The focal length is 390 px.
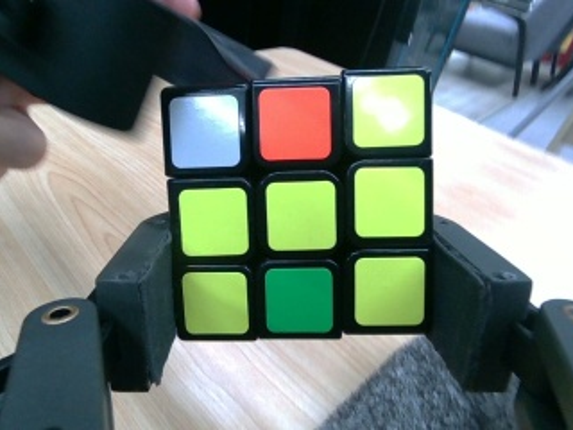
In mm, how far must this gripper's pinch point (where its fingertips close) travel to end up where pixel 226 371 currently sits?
111

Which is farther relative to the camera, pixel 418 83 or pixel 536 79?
pixel 536 79

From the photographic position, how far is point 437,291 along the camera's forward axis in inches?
3.35

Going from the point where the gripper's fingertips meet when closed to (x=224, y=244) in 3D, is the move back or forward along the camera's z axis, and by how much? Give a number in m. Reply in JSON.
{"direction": "back", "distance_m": 0.028}

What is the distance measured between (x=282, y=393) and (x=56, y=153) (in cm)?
26.9

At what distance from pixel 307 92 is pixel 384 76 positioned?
1.6 cm

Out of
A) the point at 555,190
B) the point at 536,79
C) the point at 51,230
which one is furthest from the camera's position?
the point at 536,79

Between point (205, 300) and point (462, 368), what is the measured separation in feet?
0.174

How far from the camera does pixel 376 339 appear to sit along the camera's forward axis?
0.736 ft

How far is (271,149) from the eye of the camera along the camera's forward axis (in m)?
0.082

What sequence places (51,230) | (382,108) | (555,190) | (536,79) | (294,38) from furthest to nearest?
(536,79) → (294,38) → (555,190) → (51,230) → (382,108)

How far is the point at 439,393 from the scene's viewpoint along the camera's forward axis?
0.539ft

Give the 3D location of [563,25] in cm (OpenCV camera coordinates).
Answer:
(179.4, -123.1, 263.4)

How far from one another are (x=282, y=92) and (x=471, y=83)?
3.247 m

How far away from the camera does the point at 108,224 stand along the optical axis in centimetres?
25.8

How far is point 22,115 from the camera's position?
13.7cm

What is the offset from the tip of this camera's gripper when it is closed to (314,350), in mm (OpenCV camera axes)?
(13, 66, 98)

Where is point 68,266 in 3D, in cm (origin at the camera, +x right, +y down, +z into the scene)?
(-13.1, 3.1, 22.6)

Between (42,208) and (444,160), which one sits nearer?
(42,208)

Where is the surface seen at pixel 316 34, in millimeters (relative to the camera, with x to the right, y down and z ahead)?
(102, -635, 1378)

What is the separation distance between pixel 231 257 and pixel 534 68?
3797 millimetres

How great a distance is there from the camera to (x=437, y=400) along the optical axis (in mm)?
163

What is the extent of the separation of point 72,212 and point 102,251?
1.90 inches

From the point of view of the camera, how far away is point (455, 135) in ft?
1.560

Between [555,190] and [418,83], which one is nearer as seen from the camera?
[418,83]

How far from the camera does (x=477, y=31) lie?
8.849 feet

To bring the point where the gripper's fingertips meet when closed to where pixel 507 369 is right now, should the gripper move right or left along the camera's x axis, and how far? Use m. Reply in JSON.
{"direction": "right", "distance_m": 0.038}
